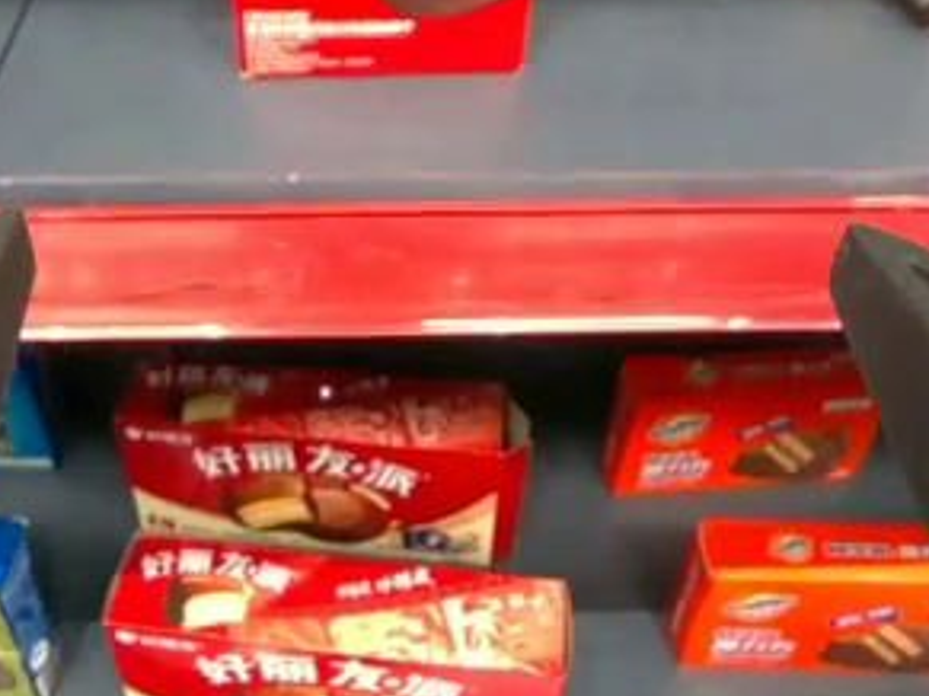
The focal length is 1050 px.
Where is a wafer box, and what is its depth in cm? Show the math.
Pixel: (288, 649)
Edge pixels: (108, 622), (564, 682)
Size in the image = √((564 − 108)² + (682 − 622)²) = 460 px
Real size ≈ 23.1 cm
Depth = focal length × real size ÷ size in the image = 1050 × 23.1 ÷ 460 = 52.7 cm
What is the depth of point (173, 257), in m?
0.306
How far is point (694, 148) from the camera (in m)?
0.323
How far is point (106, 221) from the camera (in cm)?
30.3
